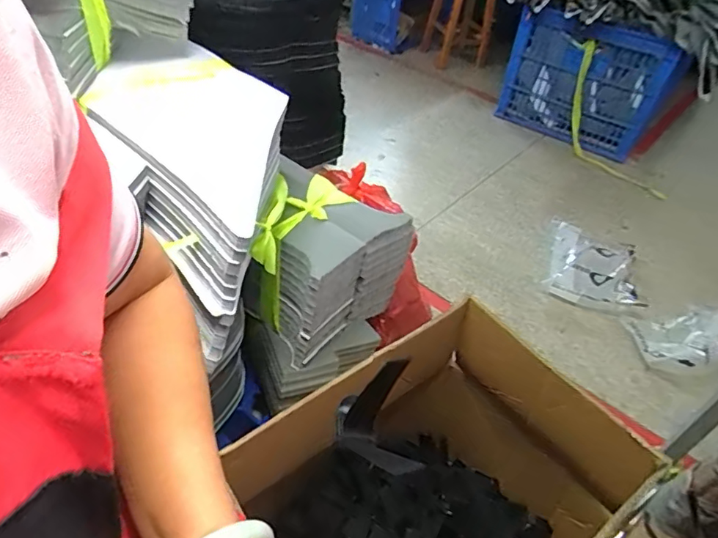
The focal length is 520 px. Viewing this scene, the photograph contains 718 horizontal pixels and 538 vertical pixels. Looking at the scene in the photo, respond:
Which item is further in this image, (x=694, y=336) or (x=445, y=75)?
(x=445, y=75)

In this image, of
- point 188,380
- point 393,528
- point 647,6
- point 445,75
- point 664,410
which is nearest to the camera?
point 188,380

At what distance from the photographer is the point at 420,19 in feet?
8.342

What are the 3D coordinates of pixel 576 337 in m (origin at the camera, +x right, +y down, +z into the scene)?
(0.607, 0.192, 1.475)

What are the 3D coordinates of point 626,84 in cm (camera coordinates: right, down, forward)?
(103.4, -71.5, 205.6)

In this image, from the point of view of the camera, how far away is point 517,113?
2.347 m

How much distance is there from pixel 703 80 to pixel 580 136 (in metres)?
0.593

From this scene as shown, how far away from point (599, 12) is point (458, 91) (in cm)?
74.2

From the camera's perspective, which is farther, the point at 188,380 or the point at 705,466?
the point at 705,466

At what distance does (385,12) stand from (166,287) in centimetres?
262.0

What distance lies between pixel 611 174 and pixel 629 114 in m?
0.235

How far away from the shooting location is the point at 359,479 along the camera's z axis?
88.0cm

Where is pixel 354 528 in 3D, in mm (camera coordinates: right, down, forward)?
(-8, 411, 815)

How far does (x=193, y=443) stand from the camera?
29.8cm

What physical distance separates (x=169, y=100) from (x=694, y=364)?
1293 mm

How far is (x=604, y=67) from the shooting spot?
2085 millimetres

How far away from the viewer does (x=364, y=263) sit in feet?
2.829

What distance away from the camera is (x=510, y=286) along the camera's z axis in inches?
62.20

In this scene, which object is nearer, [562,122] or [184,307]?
[184,307]

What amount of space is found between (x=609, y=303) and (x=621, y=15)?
1209 mm

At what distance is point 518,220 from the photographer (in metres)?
1.828

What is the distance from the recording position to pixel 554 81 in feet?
7.181

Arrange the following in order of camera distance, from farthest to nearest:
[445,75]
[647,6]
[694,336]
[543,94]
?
[445,75] > [543,94] > [647,6] > [694,336]
